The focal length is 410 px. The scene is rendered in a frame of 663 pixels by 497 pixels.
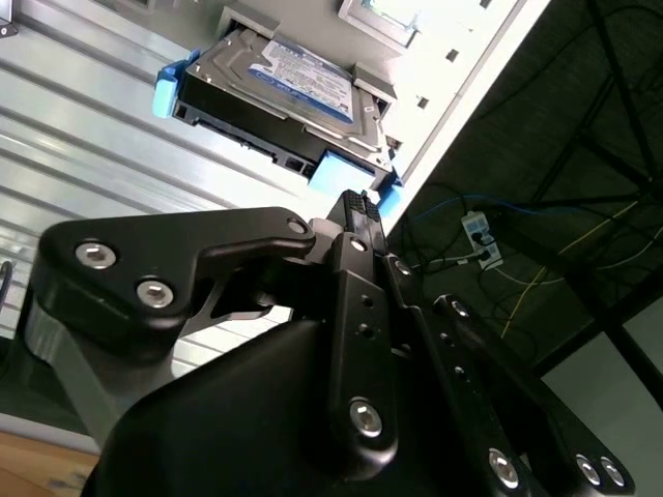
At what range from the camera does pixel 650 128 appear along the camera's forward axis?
3.790 feet

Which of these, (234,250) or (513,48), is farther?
(513,48)

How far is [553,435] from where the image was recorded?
8.7 centimetres

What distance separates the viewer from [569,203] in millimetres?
1074

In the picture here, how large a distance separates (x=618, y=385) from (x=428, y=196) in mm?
997

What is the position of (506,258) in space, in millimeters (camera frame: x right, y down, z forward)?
(608, 41, 1412)

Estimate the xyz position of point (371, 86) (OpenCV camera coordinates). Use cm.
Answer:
(2.8, -10.9, 27.8)

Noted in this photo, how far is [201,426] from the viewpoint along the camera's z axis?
0.194ft

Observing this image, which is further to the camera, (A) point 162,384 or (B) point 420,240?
(B) point 420,240

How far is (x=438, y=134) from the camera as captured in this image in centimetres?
33.9

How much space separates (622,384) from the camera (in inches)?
57.08

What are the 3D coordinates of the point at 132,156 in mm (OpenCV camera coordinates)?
(-173, -78, 355)

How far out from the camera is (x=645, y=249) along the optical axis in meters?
1.389

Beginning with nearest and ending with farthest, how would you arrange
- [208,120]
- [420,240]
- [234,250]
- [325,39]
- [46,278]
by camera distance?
[46,278]
[234,250]
[208,120]
[325,39]
[420,240]

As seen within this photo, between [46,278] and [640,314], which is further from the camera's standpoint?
[640,314]

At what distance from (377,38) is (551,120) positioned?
3.511ft

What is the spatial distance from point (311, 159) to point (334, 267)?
0.095m

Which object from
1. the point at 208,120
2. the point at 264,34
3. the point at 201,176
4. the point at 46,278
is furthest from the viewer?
the point at 201,176

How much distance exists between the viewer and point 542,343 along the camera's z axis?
1.657 m

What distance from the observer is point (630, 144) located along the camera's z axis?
46.06 inches

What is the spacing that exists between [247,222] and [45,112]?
1.085 feet

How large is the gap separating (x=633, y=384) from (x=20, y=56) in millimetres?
1816

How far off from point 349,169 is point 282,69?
0.081 m
